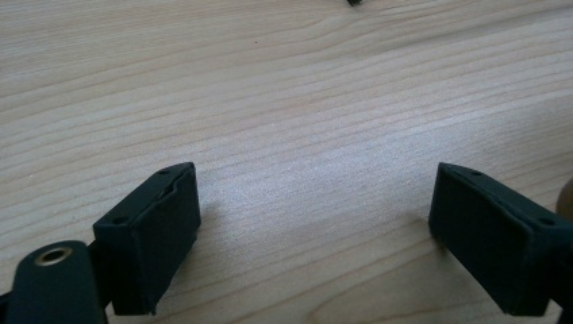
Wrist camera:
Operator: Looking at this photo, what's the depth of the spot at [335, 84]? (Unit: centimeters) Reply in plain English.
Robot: Measured from the camera, the spot at [335, 84] is 13.3 cm away.
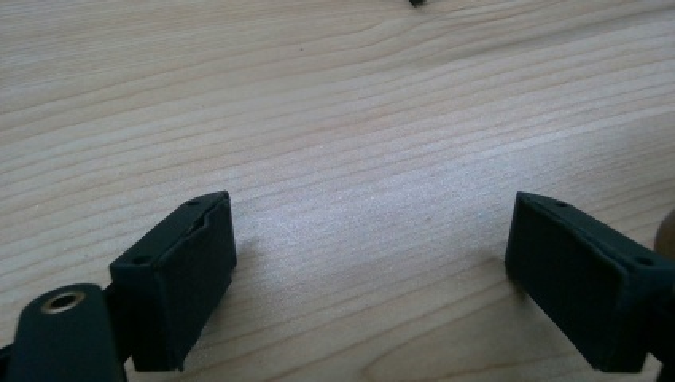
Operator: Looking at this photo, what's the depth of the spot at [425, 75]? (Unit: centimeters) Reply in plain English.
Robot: Measured from the camera, the spot at [425, 75] is 13.9 cm away.
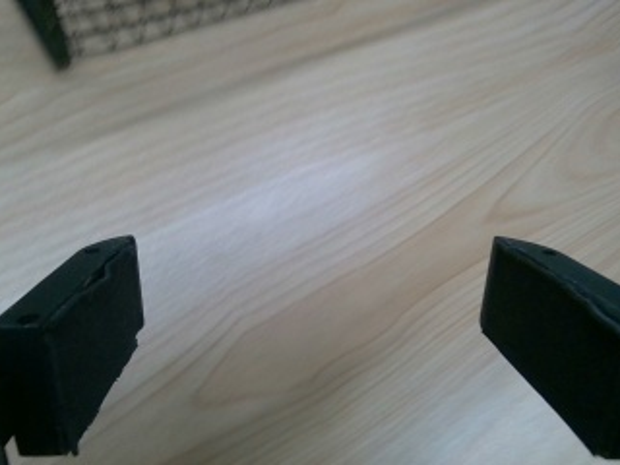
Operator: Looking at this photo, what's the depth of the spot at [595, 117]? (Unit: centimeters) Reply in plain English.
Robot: Measured from the camera, the spot at [595, 117] is 21.8 cm away.
